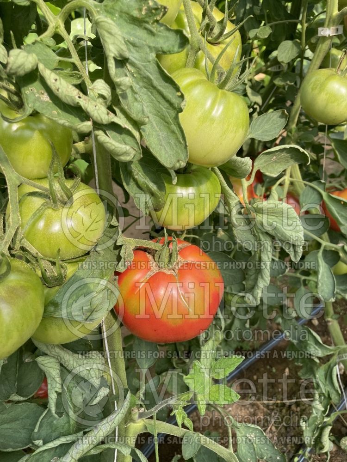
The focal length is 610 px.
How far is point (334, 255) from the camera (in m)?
0.736
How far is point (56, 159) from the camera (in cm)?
44.3
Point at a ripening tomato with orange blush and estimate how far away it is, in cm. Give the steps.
Position in the image: (169, 295)
Endpoints: (118, 315), (221, 275)
Span in the image = sqrt((221 - 118)^2 + (315 - 275)^2) = 110 px
Real span ≈ 10.4 cm
Distance = focal length * real span / span in the image = 610 * 10.4 / 110 = 57.7 cm
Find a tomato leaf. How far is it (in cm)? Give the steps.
Position in the image: (89, 287)
Endpoints: (66, 319), (117, 234)
Span in the image = sqrt((117 - 66)^2 + (319 - 234)^2) = 99 px
Real span ≈ 7.9 cm
Distance = focal length * real span / span in the image = 610 * 7.9 / 99 = 48.7 cm
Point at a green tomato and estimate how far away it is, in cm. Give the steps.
Position in the image: (210, 119)
Endpoints: (194, 69), (225, 161)
Span in the image = sqrt((225 - 194)^2 + (161 - 69)^2) = 97 px
Real span ≈ 7.3 cm
Distance = focal length * real span / span in the image = 610 * 7.3 / 97 = 45.9 cm
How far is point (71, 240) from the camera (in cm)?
46.2
